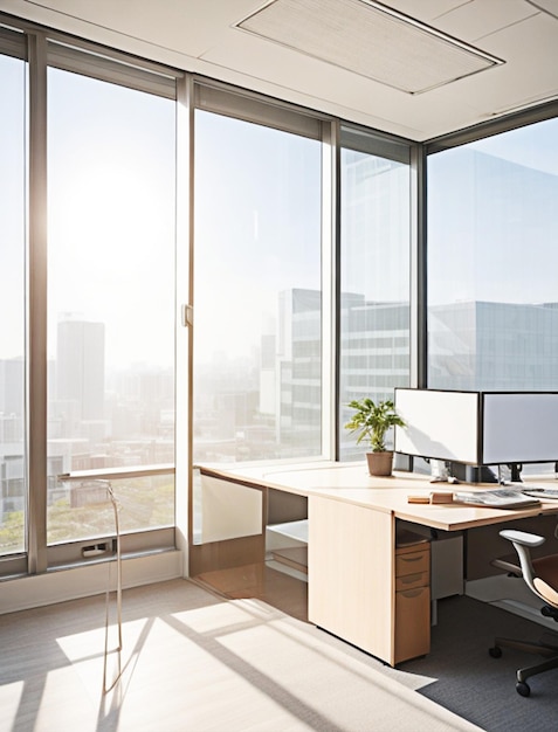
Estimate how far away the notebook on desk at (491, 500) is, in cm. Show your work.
Edge pixels: (453, 499), (539, 499)
Physical size ≈ 36.2 cm
Size in pixels = 539 − 453 = 86 px
Focal length ≈ 680 px
Depth = focal length × physical size ÷ size in pixels = 680 × 36.2 ÷ 86 = 286.2 cm
